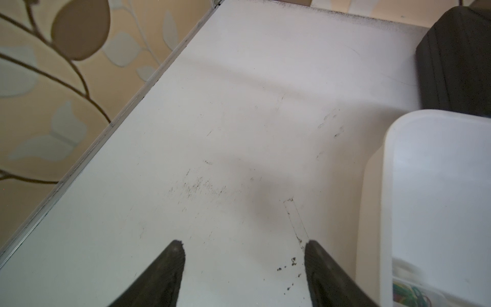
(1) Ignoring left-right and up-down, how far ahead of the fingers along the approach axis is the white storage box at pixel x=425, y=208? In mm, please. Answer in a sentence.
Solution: The forward offset of the white storage box from the gripper's fingertips along the tool axis is 79mm.
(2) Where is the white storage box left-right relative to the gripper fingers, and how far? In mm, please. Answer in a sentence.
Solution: In the left-right direction, the white storage box is displaced from the claw by 198mm to the right.
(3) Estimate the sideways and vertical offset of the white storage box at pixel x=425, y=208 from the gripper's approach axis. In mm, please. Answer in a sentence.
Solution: To line the gripper up with the white storage box at pixel x=425, y=208 in its own frame, it should move 198mm to the right and 47mm down.
